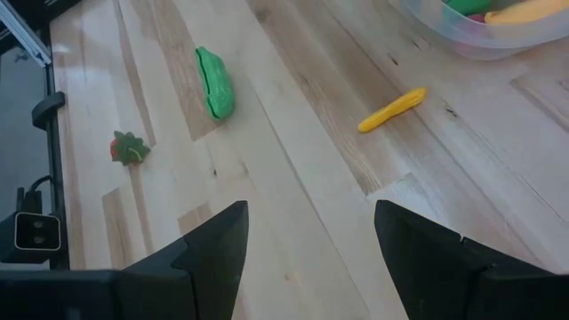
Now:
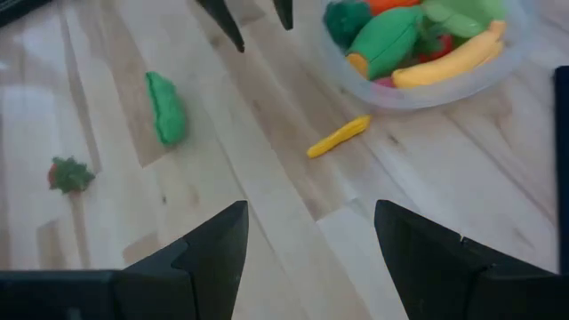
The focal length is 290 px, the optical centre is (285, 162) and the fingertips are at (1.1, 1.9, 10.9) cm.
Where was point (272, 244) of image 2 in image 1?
[321, 218]
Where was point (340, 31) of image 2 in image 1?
out of view
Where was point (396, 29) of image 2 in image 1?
out of view
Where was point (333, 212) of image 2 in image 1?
[385, 188]
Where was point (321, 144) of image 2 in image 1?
[372, 119]
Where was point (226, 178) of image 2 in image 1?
[275, 152]
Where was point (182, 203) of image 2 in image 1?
[232, 176]
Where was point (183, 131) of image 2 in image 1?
[232, 106]
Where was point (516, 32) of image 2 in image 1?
out of view
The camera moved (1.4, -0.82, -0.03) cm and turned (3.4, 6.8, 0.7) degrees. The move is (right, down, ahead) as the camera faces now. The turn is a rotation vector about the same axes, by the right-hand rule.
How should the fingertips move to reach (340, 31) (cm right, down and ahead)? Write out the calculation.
Match in image 1: out of view, so can't triangulate
Estimated depth ≈ 27.7 cm
Right of the camera = (x - centre x) × depth / focal length = (340 - 285) × 27.7 / 290 = 5.3 cm
Down from the camera = (y - centre y) × depth / focal length = (31 - 162) × 27.7 / 290 = -12.5 cm
From the fingertips = (right, down, depth) - fingertips = (5.3, -12.5, 27.7) - (1.1, 1.9, 10.9) = (4.2, -14.4, 16.8) cm
Is that point where the fingertips would close? no
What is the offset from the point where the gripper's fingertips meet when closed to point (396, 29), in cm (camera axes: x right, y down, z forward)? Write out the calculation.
Match in image 1: out of view, so can't triangulate
Estimated depth ≈ 25.9 cm
Right of the camera = (x - centre x) × depth / focal length = (396 - 285) × 25.9 / 290 = 9.9 cm
Down from the camera = (y - centre y) × depth / focal length = (29 - 162) × 25.9 / 290 = -11.9 cm
From the fingertips = (right, down, depth) - fingertips = (9.9, -11.9, 25.9) - (1.1, 1.9, 10.9) = (8.8, -13.8, 15.0) cm
Is that point where the fingertips would close? no
